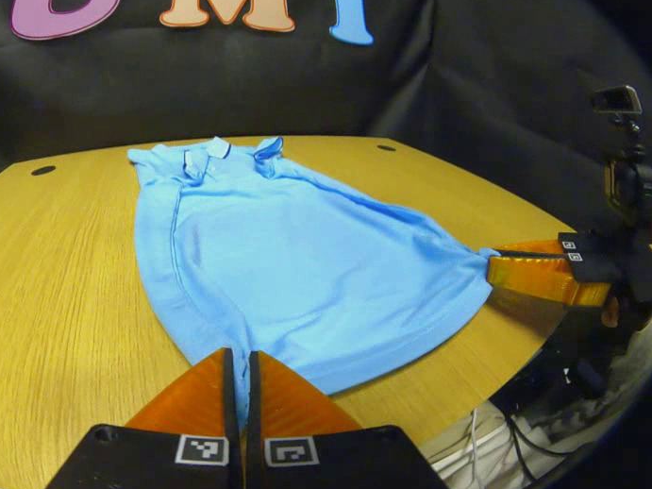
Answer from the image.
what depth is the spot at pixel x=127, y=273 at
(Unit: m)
0.213 m
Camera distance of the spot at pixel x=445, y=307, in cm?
23.2 cm
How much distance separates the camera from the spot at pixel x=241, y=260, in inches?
10.0 in
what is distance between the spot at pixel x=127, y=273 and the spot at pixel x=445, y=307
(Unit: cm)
26.8 cm
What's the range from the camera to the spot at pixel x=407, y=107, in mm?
862 mm
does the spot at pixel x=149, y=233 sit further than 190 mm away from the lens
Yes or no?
yes
